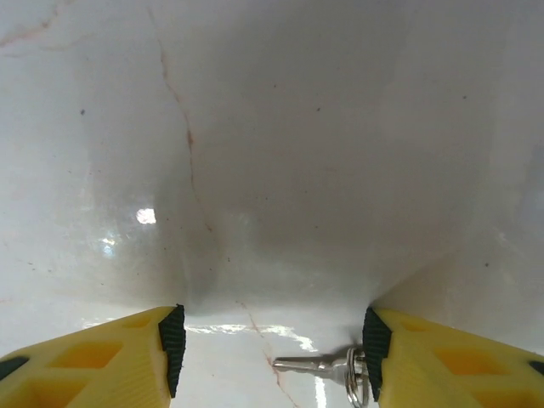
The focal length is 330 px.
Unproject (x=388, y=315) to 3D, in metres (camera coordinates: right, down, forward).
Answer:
(0.030, 0.028, 0.083)

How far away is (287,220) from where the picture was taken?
8.0 cm

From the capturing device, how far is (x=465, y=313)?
0.09m

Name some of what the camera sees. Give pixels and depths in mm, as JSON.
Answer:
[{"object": "bench", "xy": [280, 170], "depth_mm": 74}, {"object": "key", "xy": [316, 365], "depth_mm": 101}]

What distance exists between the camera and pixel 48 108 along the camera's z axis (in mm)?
75

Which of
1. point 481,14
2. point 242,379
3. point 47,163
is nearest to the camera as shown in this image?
point 481,14

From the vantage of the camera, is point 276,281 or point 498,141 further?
point 276,281

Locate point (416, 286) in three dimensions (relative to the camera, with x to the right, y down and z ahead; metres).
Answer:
(0.037, 0.021, 0.084)

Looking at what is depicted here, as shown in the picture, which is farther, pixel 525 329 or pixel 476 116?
pixel 525 329

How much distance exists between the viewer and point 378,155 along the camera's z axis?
0.230 feet

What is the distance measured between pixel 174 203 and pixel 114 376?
3.9 centimetres

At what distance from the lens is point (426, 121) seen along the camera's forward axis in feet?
0.22

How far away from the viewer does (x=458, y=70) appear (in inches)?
2.41

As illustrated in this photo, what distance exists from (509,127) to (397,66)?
0.03m

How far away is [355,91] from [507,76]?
2.7 centimetres

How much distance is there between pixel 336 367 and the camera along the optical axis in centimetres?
10.1

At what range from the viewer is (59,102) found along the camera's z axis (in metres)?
0.07

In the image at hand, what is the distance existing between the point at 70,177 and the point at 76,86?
2.3cm
